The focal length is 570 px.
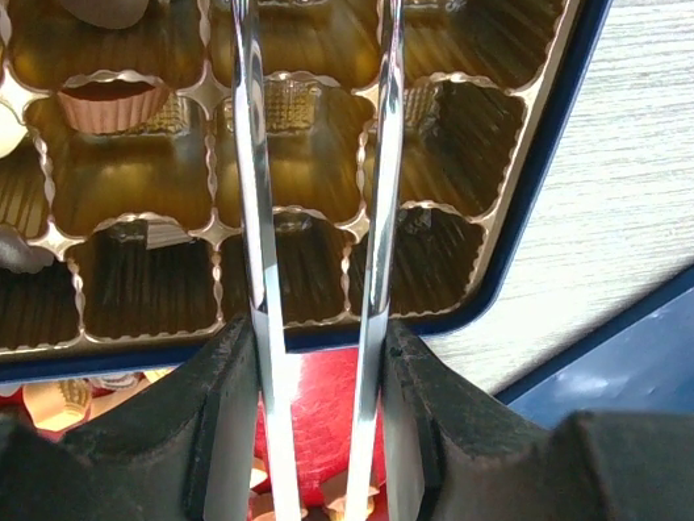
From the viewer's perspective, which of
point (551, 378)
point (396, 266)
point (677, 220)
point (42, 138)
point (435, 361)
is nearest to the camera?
point (435, 361)

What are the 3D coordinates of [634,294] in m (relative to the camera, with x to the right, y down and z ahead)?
(0.157, 0.018, 0.315)

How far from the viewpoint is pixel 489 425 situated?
0.255ft

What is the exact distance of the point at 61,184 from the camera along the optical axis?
0.153 metres

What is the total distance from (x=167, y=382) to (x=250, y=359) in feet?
0.075

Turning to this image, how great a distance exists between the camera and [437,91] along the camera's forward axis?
0.198m

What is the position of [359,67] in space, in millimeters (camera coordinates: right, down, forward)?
(3, -50, 147)

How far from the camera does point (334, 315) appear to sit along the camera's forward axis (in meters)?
0.197

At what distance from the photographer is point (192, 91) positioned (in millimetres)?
130

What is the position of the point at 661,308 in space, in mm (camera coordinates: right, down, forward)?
(172, 26, 316)

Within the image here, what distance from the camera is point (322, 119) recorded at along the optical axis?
19.2 cm

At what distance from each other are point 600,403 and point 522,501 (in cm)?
38.7

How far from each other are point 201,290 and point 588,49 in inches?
5.41

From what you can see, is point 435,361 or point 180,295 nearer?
point 435,361

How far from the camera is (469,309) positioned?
0.202 meters

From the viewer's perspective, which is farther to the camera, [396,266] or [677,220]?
[677,220]

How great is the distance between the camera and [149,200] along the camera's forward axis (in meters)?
0.167

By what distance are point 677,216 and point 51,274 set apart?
277 mm

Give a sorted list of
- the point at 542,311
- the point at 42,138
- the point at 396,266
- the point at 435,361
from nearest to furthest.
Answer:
the point at 435,361
the point at 42,138
the point at 396,266
the point at 542,311

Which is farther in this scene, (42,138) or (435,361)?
(42,138)

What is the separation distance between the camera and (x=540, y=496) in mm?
39

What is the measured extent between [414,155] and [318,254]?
0.165ft

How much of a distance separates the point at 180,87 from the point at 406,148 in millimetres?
93
